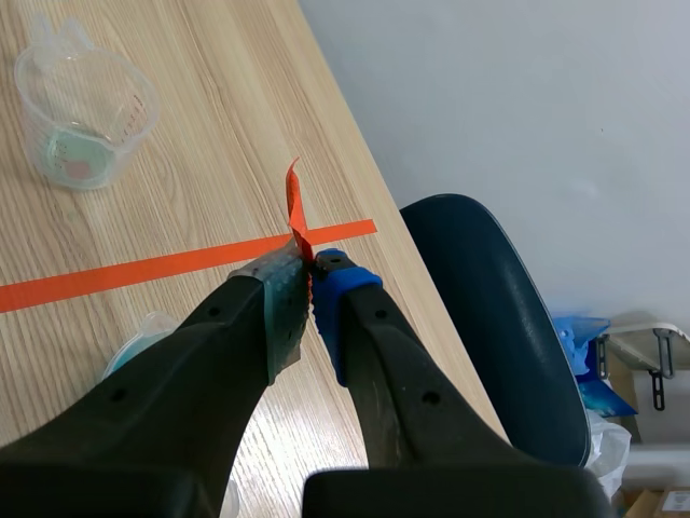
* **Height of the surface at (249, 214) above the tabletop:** 0 centimetres
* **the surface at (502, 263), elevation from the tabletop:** 6 centimetres
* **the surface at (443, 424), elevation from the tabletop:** 32 centimetres
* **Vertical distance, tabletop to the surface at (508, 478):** 34 centimetres
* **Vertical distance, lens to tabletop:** 37 centimetres
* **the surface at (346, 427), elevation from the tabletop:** 0 centimetres
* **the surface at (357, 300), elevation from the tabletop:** 30 centimetres
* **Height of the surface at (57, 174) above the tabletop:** 2 centimetres
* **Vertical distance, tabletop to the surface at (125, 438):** 30 centimetres
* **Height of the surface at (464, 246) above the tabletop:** 4 centimetres
